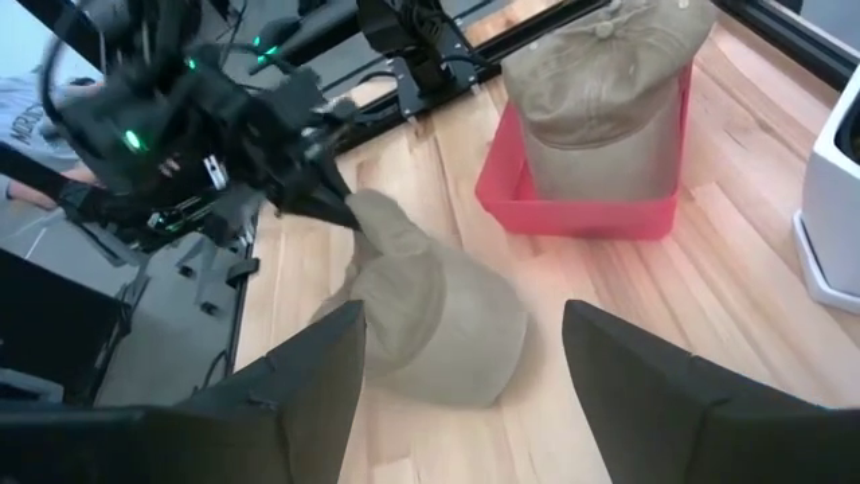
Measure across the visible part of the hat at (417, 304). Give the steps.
Actual span: about 13.9 cm
Edges: (367, 376), (457, 249)
Span in pixels = sqrt((457 - 367)^2 + (376 - 249)^2) = 156 px
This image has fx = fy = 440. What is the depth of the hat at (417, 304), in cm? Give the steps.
Depth = focal length * actual span / span in pixels = 440 * 13.9 / 156 = 39.2 cm
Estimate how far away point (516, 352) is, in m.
0.38
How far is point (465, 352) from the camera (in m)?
0.37
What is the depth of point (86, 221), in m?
0.75
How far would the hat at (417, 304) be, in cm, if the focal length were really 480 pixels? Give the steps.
Depth = focal length * actual span / span in pixels = 480 * 13.9 / 156 = 42.8 cm
